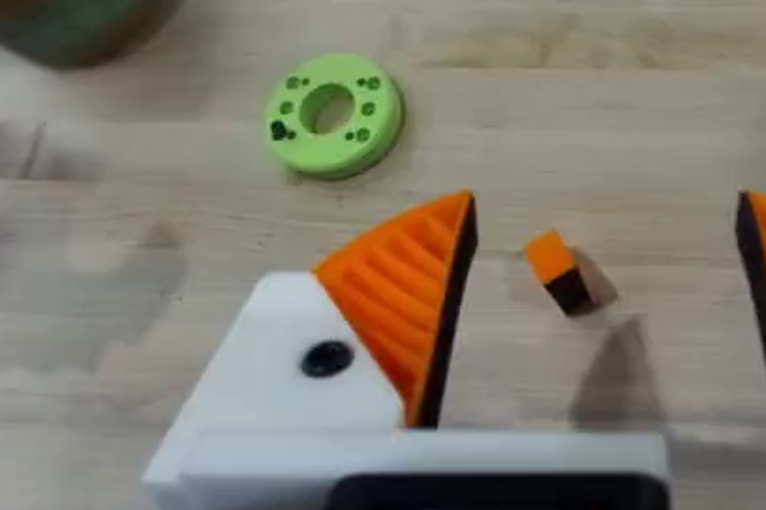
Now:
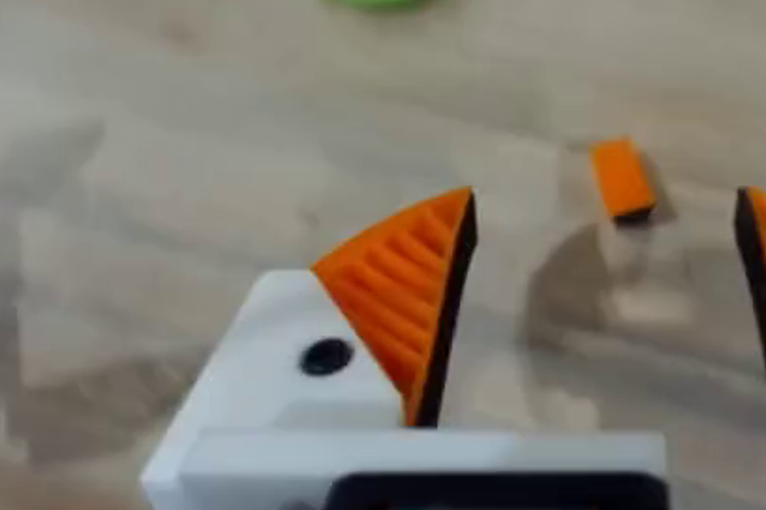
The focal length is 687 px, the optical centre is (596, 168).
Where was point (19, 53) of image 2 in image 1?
[29, 278]
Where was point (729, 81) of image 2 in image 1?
[636, 170]
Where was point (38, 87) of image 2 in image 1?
[46, 303]
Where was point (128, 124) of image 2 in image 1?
[128, 318]
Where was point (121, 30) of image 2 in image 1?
[117, 240]
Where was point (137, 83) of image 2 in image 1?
[134, 281]
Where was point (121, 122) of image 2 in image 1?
[121, 318]
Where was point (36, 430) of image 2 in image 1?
out of view
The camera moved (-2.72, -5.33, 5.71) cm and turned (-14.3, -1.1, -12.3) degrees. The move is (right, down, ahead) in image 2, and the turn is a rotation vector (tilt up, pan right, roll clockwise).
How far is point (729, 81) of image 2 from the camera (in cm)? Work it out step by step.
In image 1: (636, 170)
Lens distortion: small
With the camera's turn undone = (636, 170) rotated by (14.3, 1.1, 12.3) degrees = (668, 7)
Parallax in y = 7 - 81 = -74 px
Pixels from centre = 7 - 168 = -161 px
Depth = (focal length * move down - pixels from centre * move ahead) / parallax = (687 * (-5.33) - (-161) * 5.71) / (-74) = (-3661.71 - (-919.31)) / (-74) = -2742.4 / (-74) = 37.1 cm
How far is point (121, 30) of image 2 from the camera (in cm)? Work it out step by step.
In image 1: (117, 240)
Lens distortion: small
With the camera's turn undone = (117, 240) rotated by (14.3, 1.1, 12.3) degrees = (139, -35)
Parallax in y = -35 - 30 = -65 px
Pixels from centre = -35 - 168 = -203 px
Depth = (focal length * move down - pixels from centre * move ahead) / parallax = (687 * (-5.33) - (-203) * 5.71) / (-65) = (-3661.71 - (-1159.13)) / (-65) = -2502.58 / (-65) = 38.5 cm
